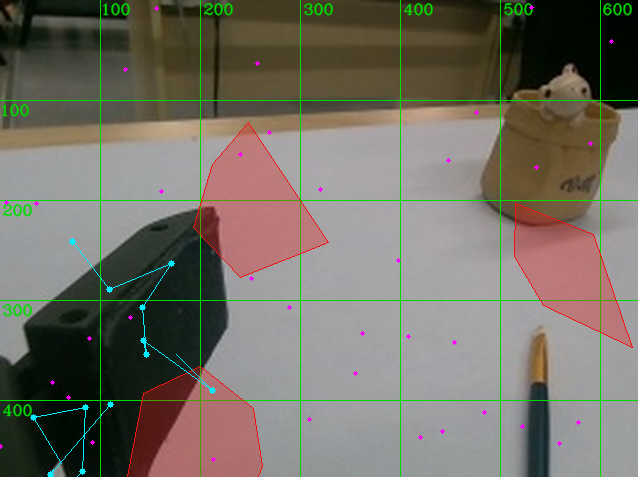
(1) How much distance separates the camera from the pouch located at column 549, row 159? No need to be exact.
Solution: 34 centimeters.
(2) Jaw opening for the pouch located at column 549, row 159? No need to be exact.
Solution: 7 centimeters.
